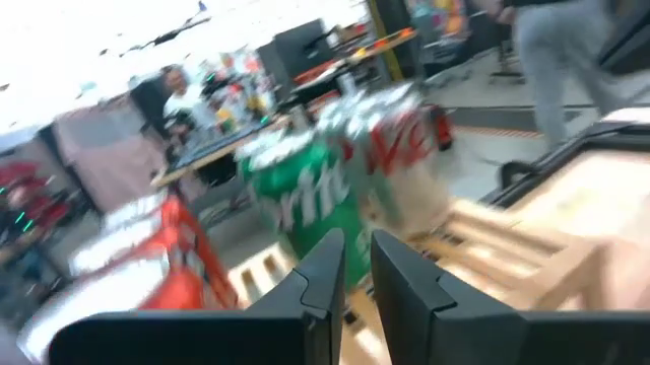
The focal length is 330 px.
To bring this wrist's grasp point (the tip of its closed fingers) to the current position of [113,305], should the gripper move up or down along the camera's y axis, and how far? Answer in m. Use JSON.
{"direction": "down", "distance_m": 0.026}

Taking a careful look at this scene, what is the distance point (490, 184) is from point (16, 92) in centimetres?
492.8

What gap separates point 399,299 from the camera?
7.6cm

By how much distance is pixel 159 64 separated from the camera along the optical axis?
3.827 metres

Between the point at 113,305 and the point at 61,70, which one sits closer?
the point at 113,305

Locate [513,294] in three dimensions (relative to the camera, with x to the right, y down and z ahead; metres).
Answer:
(0.114, 0.067, 0.201)

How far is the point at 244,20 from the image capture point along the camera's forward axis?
13.969 feet

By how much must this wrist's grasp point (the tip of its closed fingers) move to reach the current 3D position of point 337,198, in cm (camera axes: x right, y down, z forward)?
(-0.3, -1.0, 12.8)

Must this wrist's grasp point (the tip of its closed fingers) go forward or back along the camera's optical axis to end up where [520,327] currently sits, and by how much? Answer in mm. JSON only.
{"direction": "back", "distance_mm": 73}

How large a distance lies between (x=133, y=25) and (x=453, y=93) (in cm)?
397.5

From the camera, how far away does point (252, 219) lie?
3.257 meters

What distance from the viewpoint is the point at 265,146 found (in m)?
0.283

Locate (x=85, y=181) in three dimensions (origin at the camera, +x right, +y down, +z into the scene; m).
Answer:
(-3.087, -0.044, 4.152)

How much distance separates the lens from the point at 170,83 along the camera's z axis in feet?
12.206

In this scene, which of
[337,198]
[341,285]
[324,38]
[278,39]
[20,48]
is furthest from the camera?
[20,48]

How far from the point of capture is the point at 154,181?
2526 millimetres

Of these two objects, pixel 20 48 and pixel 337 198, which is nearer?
pixel 337 198

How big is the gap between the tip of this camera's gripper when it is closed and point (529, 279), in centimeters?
15.8

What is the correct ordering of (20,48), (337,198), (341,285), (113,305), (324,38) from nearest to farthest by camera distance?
(341,285) < (113,305) < (337,198) < (324,38) < (20,48)

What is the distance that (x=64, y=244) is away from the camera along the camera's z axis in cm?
425.2

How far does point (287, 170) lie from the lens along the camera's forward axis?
0.733 feet

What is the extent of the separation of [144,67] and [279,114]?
1.871 metres

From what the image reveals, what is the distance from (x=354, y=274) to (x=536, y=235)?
0.136 metres

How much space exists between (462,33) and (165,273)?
5.308 m

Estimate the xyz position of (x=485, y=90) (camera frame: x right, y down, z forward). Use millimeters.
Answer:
(1906, -1145, 3946)

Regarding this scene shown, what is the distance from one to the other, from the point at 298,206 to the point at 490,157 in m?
2.612

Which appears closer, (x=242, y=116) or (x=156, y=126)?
(x=242, y=116)
